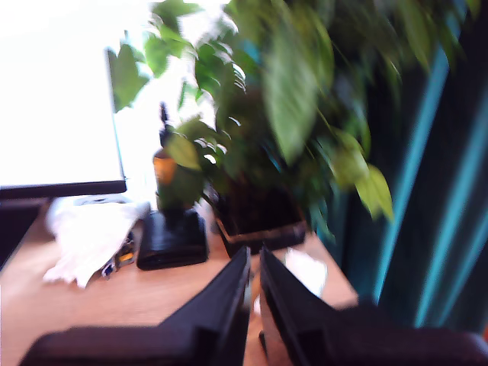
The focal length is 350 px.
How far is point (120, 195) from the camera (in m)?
0.538
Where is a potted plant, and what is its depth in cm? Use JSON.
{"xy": [287, 79], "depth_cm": 21.7}
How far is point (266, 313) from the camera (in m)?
0.106
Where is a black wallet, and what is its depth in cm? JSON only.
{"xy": [173, 242], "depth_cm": 49.1}
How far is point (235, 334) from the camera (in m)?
0.093
